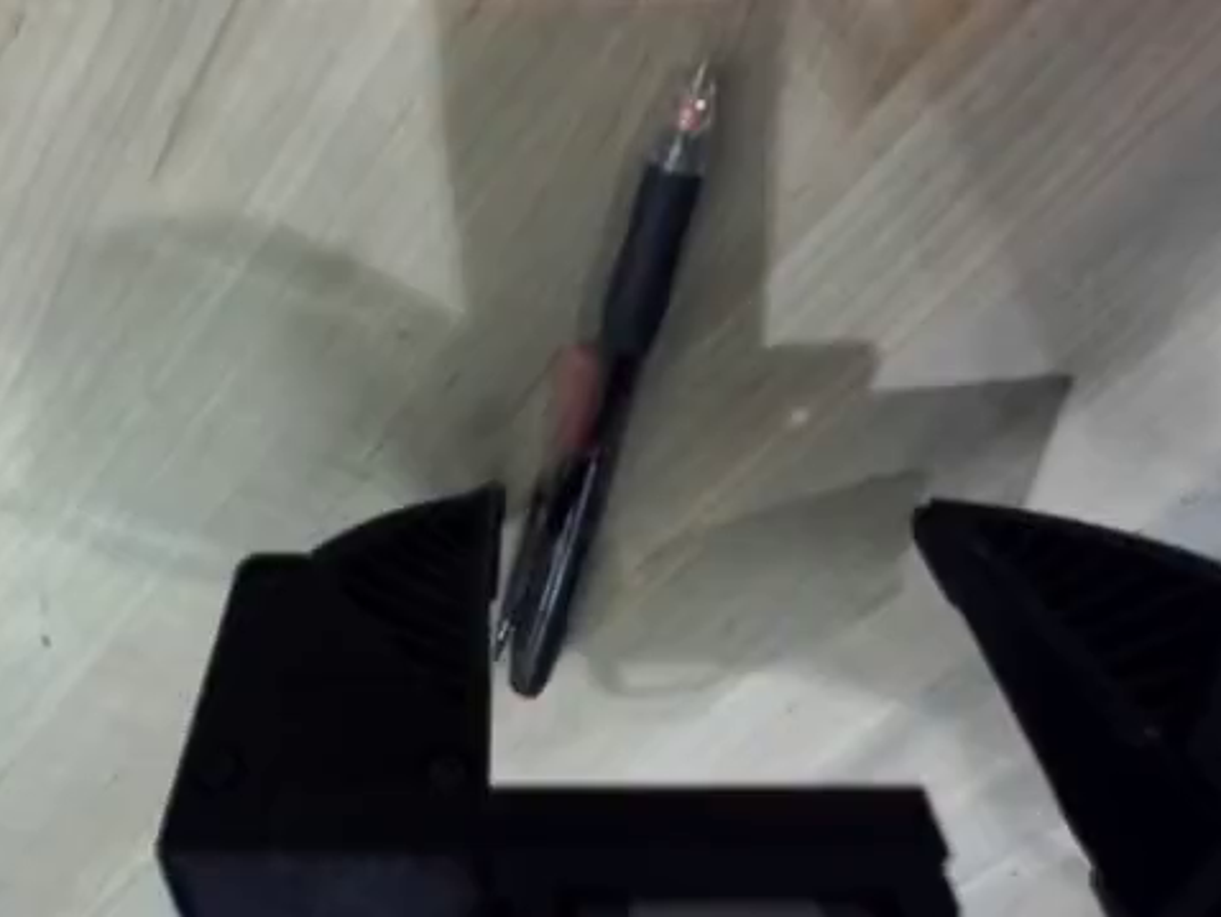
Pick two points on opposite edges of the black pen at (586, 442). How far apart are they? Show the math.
True size ≈ 13.9 cm
Opposite edges: (511, 685), (705, 63)
Size in the image = sqrt((705 - 511)^2 + (685 - 63)^2) = 652 px
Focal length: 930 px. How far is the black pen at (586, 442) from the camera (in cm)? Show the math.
Depth = focal length * true size / size in the image = 930 * 13.9 / 652 = 19.8 cm
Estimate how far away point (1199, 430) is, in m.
0.215
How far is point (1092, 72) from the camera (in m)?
0.168
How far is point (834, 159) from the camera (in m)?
0.171
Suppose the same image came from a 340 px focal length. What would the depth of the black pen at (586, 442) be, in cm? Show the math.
Depth = focal length * true size / size in the image = 340 * 13.9 / 652 = 7.2 cm
